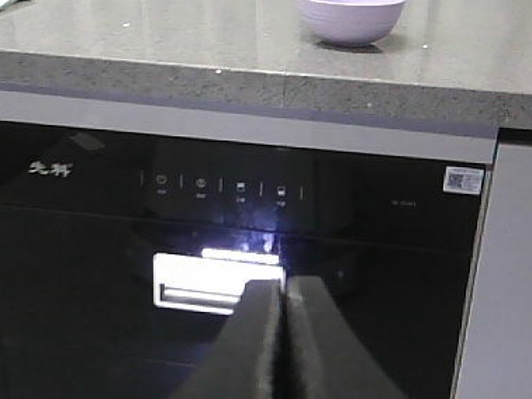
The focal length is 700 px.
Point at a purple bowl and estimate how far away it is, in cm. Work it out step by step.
Location: (345, 14)
Opposite edges: (300, 15), (399, 15)
Apparent span = 399 - 300 = 99 px
Real span ≈ 11.6 cm
Depth = focal length · real span / apparent span = 700 · 11.6 / 99 = 82.0 cm
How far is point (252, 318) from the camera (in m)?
0.101
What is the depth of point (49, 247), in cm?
87.3
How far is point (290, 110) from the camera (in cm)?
74.5
